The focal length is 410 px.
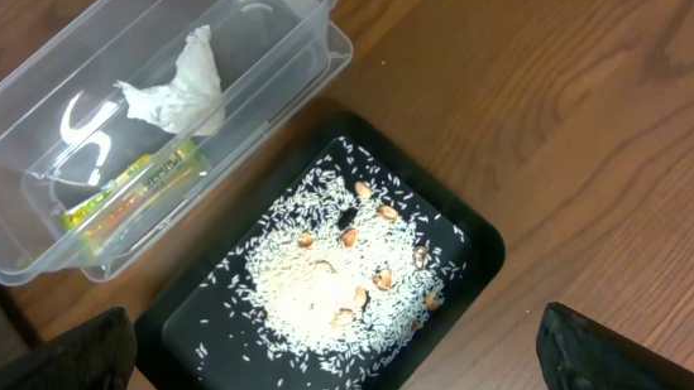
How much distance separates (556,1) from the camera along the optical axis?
1.319ft

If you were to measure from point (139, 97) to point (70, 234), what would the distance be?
149 millimetres

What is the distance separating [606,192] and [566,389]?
34.3 centimetres

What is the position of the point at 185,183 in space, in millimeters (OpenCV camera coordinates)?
(-146, -10, 363)

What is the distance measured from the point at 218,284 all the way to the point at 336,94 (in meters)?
0.207

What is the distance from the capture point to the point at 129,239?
1.182 feet

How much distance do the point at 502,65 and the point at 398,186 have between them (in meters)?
0.154

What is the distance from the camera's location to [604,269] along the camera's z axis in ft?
1.172

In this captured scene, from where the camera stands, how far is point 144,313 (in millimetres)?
345

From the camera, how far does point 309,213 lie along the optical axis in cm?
36.8

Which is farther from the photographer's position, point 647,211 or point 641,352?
point 647,211

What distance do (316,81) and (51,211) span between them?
27.8cm

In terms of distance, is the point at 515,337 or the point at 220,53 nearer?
the point at 515,337

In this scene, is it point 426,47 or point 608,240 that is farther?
point 426,47

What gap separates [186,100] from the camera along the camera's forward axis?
363 mm

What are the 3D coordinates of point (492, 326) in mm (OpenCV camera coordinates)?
(122, 111, 351)

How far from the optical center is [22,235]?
0.306 metres

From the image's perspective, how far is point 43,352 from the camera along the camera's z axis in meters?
0.072

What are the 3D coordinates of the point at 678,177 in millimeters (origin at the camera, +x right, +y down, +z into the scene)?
(289, -16, 369)

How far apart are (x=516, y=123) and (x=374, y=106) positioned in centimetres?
13.0

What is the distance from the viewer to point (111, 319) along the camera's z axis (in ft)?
0.293
